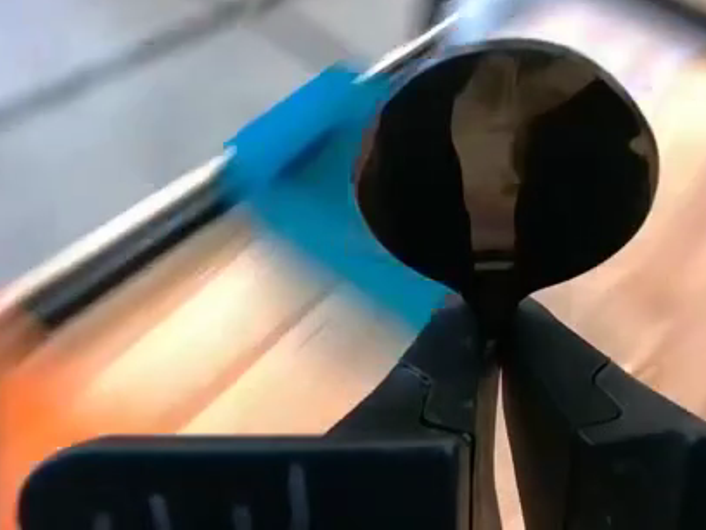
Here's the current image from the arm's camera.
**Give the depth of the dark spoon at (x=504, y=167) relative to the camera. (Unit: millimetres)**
85 mm

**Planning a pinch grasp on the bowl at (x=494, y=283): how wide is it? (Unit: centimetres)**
4.2 cm

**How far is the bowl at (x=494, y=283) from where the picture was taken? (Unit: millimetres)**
94 mm

